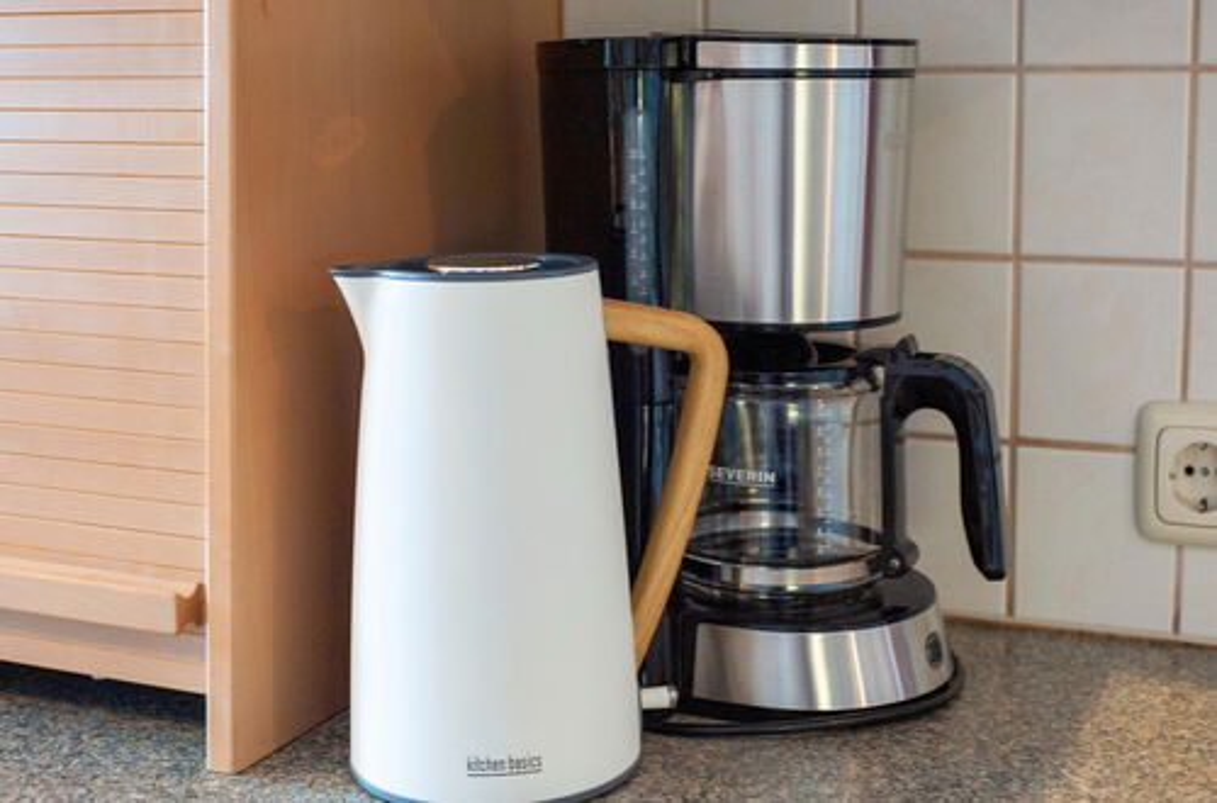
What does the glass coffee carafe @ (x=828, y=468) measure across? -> 18.0 centimeters
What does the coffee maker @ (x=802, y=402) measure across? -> 17.5 centimeters
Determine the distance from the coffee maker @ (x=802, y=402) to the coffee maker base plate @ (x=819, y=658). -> 13.1 centimeters
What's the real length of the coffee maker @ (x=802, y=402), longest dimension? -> 35.0 centimeters
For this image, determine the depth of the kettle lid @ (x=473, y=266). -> 128.5 centimeters
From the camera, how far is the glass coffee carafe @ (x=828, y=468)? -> 143.1 centimeters
